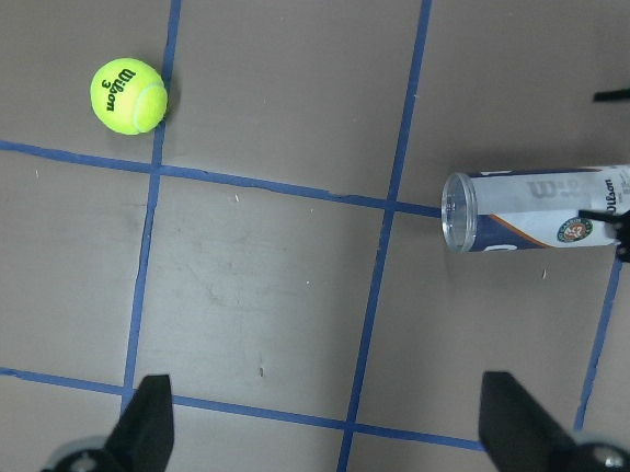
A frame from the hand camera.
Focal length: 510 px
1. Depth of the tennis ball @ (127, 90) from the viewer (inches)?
17.2 inches.
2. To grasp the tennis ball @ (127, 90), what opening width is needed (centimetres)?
6.5 centimetres.
